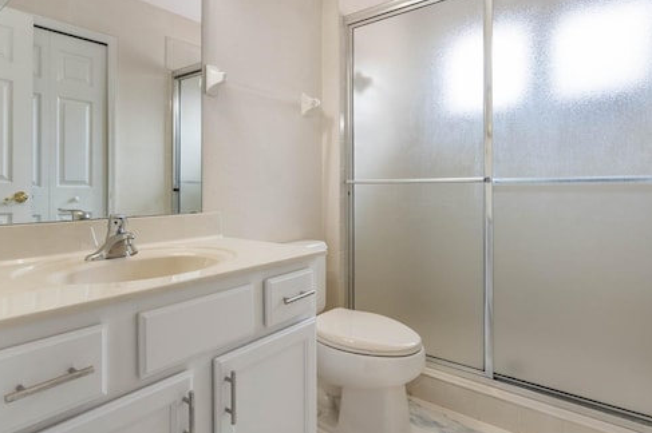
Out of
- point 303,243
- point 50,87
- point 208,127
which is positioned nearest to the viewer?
point 50,87

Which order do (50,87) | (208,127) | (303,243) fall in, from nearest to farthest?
(50,87)
(208,127)
(303,243)

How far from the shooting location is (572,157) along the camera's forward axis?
5.16 ft

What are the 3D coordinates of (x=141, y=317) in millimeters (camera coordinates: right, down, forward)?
(-375, 203, 799)

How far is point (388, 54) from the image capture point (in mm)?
2002

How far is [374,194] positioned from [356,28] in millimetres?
897

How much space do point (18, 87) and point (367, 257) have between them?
5.34 feet

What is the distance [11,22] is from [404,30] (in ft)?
5.29

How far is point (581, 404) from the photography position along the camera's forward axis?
162cm

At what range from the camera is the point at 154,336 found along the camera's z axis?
820mm

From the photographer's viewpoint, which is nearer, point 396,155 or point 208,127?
point 208,127

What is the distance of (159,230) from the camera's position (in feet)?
4.44

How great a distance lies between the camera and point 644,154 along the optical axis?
1.45 meters

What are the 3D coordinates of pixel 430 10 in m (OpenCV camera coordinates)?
(0.49, -0.98, 1.85)

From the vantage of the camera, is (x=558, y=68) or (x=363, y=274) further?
(x=363, y=274)

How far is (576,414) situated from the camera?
5.28ft

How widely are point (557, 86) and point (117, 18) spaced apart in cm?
162

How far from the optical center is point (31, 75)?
1034 millimetres

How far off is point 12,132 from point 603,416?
2154 mm

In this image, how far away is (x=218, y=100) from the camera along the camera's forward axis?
5.08 ft

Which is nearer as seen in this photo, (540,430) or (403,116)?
(540,430)

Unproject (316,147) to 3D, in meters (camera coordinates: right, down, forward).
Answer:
(-0.05, -0.37, 2.11)

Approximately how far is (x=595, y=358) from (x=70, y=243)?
186 centimetres
